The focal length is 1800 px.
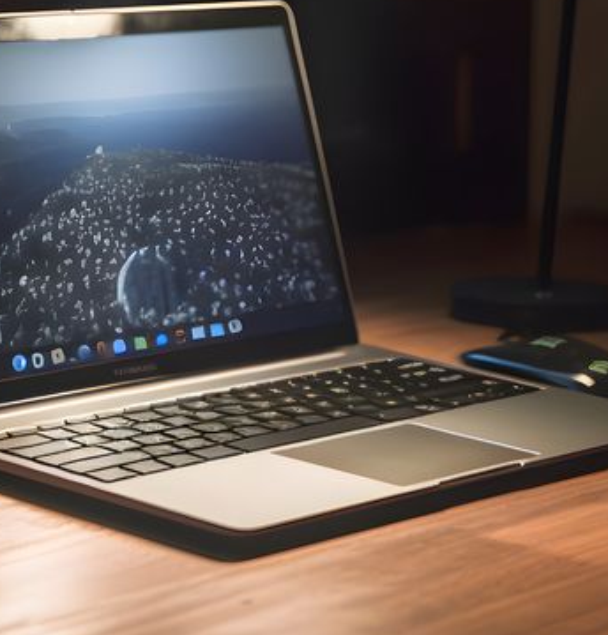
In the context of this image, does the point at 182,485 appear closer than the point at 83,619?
No

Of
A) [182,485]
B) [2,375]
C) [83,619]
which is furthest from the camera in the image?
[2,375]

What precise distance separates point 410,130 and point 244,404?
3.05 ft

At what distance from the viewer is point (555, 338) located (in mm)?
1341

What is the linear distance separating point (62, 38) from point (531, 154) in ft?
3.19

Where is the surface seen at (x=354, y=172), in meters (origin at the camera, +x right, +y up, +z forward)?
(0.06, 0.16, 1.98)

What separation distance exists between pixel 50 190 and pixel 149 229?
8cm

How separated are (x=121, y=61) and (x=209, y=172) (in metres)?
0.10

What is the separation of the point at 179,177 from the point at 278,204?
9 centimetres

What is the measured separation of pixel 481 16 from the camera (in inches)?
80.9

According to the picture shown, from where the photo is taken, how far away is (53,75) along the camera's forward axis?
49.1 inches

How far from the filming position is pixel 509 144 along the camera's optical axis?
6.89 ft

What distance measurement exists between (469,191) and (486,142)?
64 mm

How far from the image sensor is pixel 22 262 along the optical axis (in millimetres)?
1197

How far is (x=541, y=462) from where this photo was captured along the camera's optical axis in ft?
3.46

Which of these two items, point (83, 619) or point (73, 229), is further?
point (73, 229)

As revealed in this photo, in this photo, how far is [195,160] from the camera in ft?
4.30

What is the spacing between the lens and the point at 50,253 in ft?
3.97

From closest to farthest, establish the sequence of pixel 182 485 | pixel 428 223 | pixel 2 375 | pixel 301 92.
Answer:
1. pixel 182 485
2. pixel 2 375
3. pixel 301 92
4. pixel 428 223

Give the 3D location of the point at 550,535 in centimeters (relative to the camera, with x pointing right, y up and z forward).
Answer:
(13, -12, 97)

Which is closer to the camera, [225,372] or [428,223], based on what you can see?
[225,372]

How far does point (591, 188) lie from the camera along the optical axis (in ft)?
7.00

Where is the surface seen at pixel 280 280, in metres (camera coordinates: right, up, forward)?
(-0.02, 0.03, 1.32)
